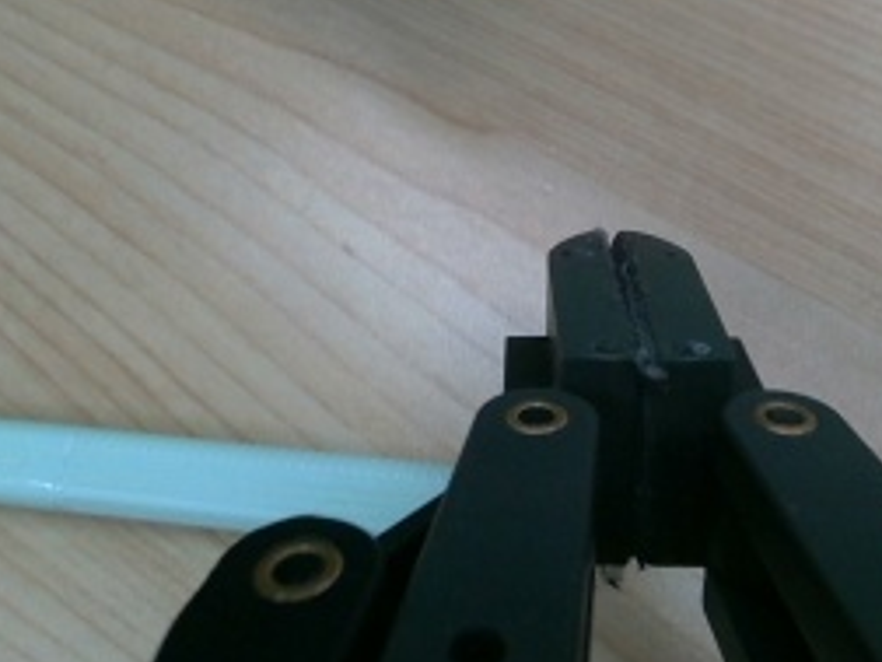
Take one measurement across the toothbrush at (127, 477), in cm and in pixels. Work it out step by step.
Real span: about 1.2 cm
Endpoints: (124, 515), (132, 431)
Apparent span = sqrt((132 - 124)^2 + (515 - 431)^2) = 84 px
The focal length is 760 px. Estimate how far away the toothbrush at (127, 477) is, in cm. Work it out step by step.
Distance from the camera = focal length * real span / apparent span = 760 * 1.2 / 84 = 10.9 cm
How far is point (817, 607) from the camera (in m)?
0.05
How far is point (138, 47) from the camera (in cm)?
15.8
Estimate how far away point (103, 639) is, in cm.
11.1
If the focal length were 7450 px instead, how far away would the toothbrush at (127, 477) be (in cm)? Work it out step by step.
Distance from the camera = focal length * real span / apparent span = 7450 * 1.2 / 84 = 106.4 cm
